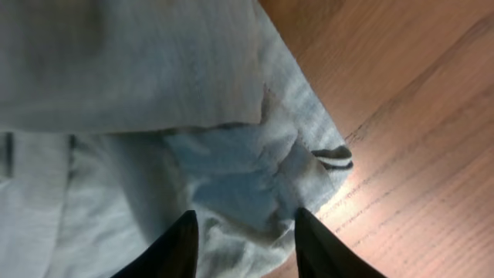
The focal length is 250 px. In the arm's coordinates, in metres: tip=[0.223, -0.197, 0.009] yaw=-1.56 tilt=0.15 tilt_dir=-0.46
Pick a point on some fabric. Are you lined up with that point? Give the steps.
Fabric: pixel (241, 170)
Spot straight below the gripper: (241, 202)
Error right in the picture ≈ -0.001 m
Error up in the picture ≈ 0.016 m
Picture right, in the arm's axes = (cos(yaw), sin(yaw)) = (cos(-1.56), sin(-1.56)) = (0.011, -1.000)
Picture up, in the arm's axes = (-sin(yaw), cos(yaw)) = (1.000, 0.011)
Move = error right × picture right + error up × picture up = -0.001 × (0.011, -1.000) + 0.016 × (1.000, 0.011) = (0.016, 0.001) m
Goal = tip + move = (0.223, -0.197) + (0.016, 0.001) = (0.239, -0.196) m
Distance to move = √(0.016² + 0.001²) = 0.016 m
Lined up (within 0.02 m)? 0.016 < 0.02, so yes
